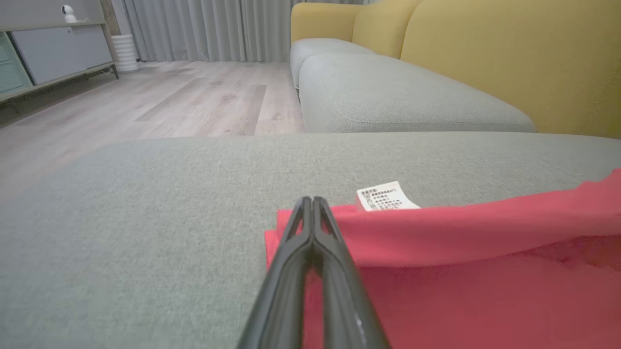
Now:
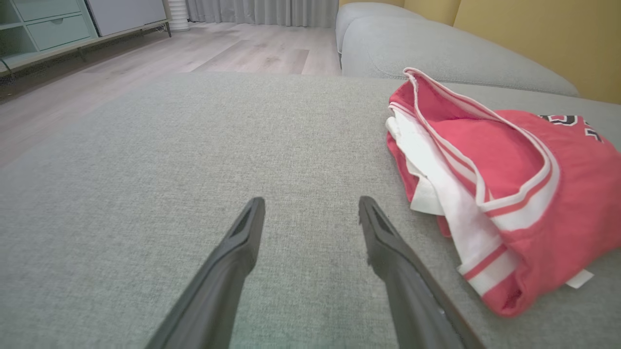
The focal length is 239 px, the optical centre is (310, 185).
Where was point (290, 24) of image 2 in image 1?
[245, 60]
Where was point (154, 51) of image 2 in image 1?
[98, 95]
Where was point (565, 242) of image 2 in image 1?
out of view
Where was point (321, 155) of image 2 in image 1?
hidden
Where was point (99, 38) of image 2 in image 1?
[33, 86]
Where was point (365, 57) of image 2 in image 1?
[324, 100]
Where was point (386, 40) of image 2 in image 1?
[343, 81]
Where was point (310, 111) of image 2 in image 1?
[273, 208]
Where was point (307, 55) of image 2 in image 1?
[265, 91]
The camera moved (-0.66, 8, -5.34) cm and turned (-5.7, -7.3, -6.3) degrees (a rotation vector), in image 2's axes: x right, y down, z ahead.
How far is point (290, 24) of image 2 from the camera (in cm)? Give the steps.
In image 1: (245, 60)
Lens distortion: small
Without the rotation = (245, 60) rotated by (5.7, 7.3, 6.3) degrees = (290, 26)
Disparity in y = 26 − 24 = 2 px, too small to triangulate
Depth by eye ≈ 315.6 cm
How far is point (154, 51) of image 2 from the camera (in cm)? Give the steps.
In image 1: (98, 95)
Lens distortion: too large to triangulate
Depth by eye ≈ 194.9 cm
